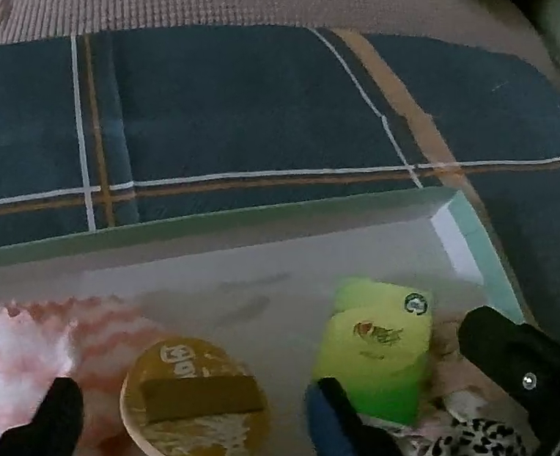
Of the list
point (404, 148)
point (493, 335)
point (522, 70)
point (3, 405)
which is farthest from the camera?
point (522, 70)

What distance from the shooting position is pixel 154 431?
0.119 metres

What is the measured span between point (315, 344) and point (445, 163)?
0.175 meters

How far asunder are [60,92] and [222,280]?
162 millimetres

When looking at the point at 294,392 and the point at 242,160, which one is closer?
the point at 294,392

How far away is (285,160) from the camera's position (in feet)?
0.870

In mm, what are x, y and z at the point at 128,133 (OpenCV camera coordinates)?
(-85, -56, 246)

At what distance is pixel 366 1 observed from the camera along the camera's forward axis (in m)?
0.429

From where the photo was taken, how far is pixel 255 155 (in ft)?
0.855

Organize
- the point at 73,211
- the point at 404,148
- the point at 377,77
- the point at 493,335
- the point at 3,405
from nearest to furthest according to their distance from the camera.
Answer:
the point at 3,405, the point at 493,335, the point at 73,211, the point at 404,148, the point at 377,77

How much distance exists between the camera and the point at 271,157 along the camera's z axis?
0.863ft

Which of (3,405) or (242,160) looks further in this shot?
(242,160)

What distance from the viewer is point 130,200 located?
0.726 ft

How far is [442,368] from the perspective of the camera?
0.198 meters

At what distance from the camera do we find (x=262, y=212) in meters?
0.207

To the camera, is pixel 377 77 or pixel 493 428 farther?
pixel 377 77

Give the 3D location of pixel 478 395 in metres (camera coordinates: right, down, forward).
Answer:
(0.095, 0.073, 0.185)

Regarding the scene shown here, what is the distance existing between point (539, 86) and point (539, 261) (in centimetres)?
26.9

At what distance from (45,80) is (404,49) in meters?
0.307

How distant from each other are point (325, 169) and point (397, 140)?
72mm

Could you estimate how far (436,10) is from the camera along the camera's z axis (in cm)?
46.6

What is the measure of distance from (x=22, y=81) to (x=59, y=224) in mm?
121

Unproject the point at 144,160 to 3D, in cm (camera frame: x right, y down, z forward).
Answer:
(-7.3, -3.8, 23.7)
